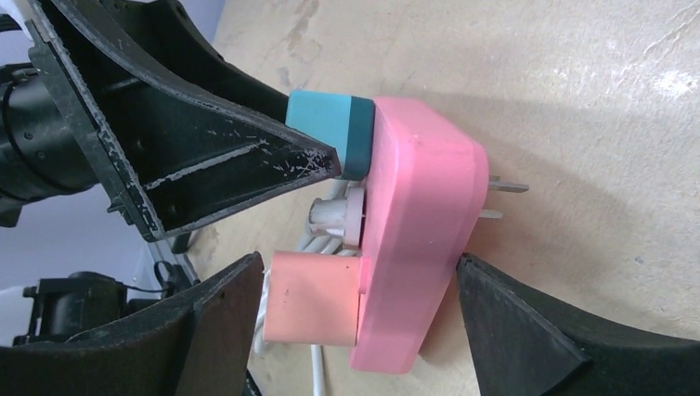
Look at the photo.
Identify whichever of the point at <611, 166> and the point at <139, 41> lies farther from the camera. The point at <139, 41>.
Find the depth of the point at <136, 185>. Roughly 160 mm.
By how much does the camera's distance to the point at <540, 80> exceed its distance to the point at <680, 60>? Roughly 44 mm.
Can you tell if the point at <302, 198> is more than 520 mm away from the camera? True or false? False.
Give me the range from the camera to the point at <65, 64>. Roughly 142 mm.
Determine the distance from the point at <540, 80> to the point at <136, 185>. Roughly 186 mm.
